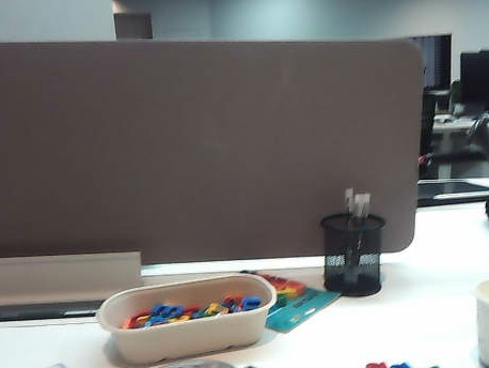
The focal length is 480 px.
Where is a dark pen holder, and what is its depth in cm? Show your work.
Position in the image: (351, 238)
Edge pixels: (349, 295), (353, 216)
Apparent size = sqrt((353 - 349)**2 + (295 - 216)**2) = 79 px
Real size ~ 11.5 cm
Distance = focal length * real size / apparent size = 480 * 11.5 / 79 = 69.9 cm
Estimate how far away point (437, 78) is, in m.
4.005
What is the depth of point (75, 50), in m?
0.646
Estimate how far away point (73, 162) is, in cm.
68.6
